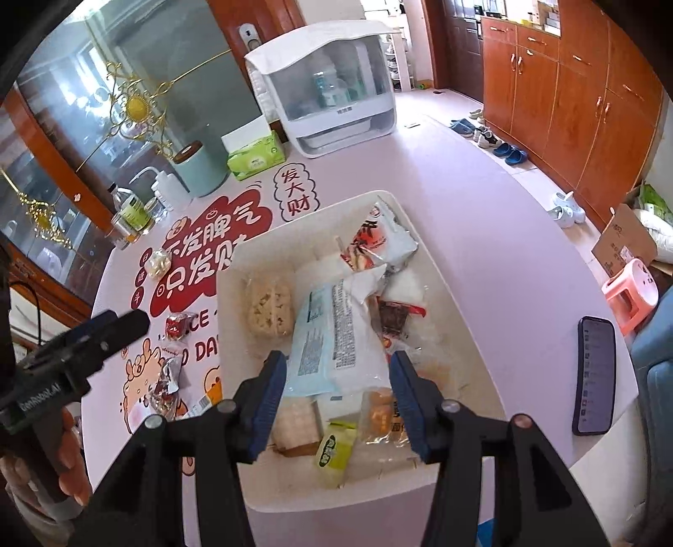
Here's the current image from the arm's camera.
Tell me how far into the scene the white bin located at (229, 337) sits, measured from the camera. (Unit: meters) ~0.274 m
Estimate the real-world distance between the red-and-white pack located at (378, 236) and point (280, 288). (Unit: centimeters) ~14.5 cm
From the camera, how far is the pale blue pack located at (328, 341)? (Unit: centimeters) ~25.9 cm
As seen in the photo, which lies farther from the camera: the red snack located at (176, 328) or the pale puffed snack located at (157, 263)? the pale puffed snack
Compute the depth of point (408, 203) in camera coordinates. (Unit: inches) ~15.8 in
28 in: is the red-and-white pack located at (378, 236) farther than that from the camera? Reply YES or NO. NO
